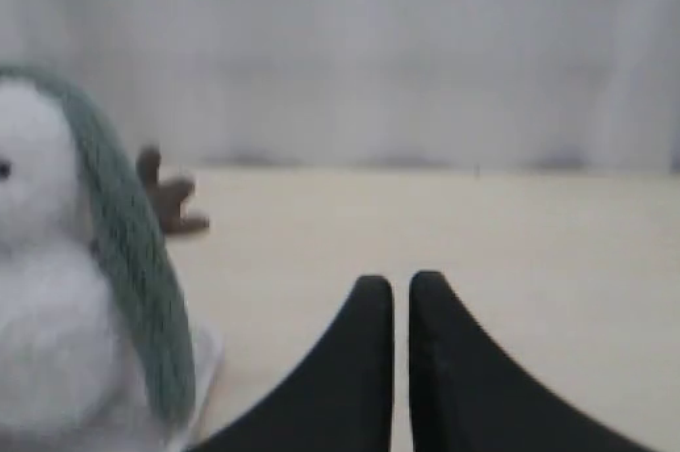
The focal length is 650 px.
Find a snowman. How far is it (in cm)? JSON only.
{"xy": [69, 294], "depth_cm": 34.0}
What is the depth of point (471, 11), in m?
0.691
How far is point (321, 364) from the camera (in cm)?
8.3
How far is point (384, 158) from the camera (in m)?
0.761
